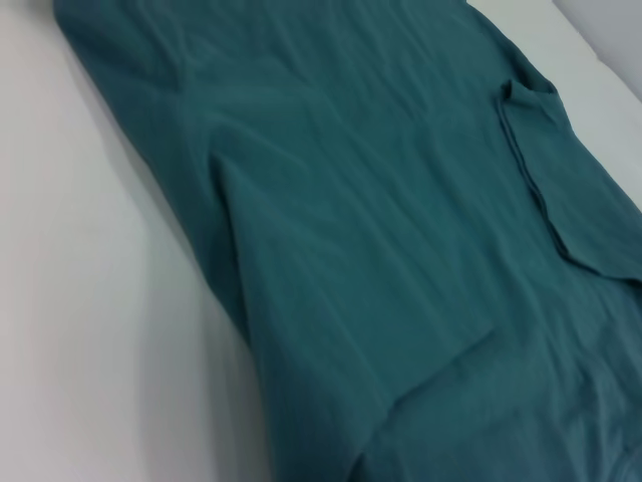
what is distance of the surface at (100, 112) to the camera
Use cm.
About 25.6 centimeters.
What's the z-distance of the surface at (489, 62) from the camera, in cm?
It's roughly 55.6 centimeters from the lens.
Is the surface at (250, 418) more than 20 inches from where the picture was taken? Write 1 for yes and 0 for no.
0
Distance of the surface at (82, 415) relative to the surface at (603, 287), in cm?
About 34.7 centimeters.
